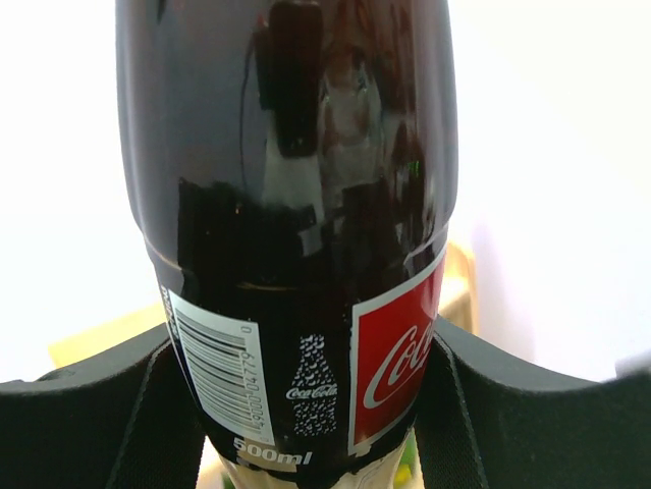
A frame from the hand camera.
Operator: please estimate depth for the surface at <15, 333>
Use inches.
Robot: Its depth is about 17.6 inches.
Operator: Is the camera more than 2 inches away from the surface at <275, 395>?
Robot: yes
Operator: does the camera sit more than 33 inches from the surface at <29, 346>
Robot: no
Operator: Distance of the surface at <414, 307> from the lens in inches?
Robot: Roughly 3.0 inches.
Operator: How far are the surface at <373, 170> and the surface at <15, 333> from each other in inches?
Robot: 21.2 inches
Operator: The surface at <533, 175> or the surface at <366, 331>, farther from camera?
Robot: It's the surface at <533, 175>.
